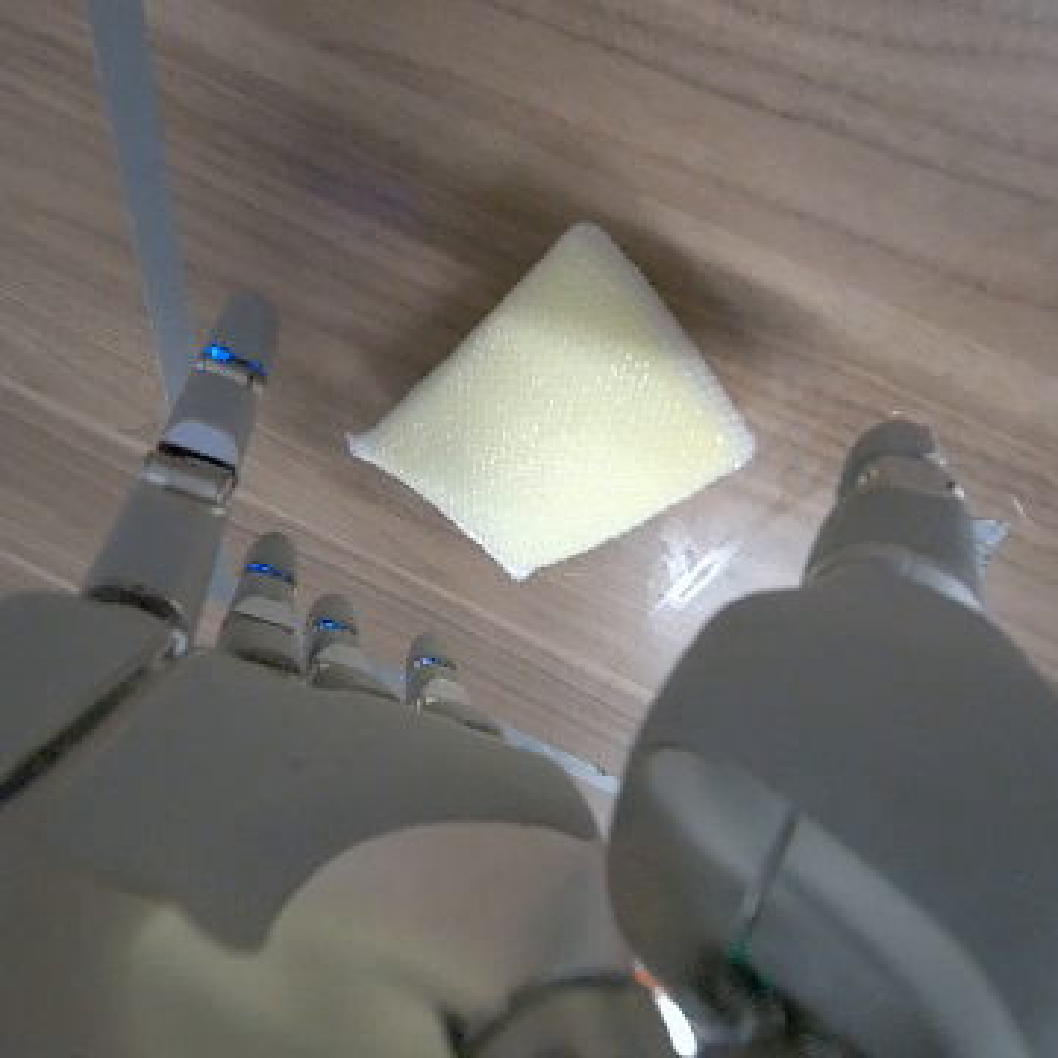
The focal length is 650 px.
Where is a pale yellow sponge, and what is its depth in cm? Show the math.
Position in the image: (562, 442)
Opposite edges: (471, 336), (645, 518)
Size in pixels = √((645 − 471)² + (518 − 336)²) = 252 px
Real size ≈ 7.1 cm
Depth = focal length × real size / size in pixels = 650 × 7.1 / 252 = 18.3 cm
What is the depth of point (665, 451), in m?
0.180
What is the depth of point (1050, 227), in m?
0.131
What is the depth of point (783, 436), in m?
0.180
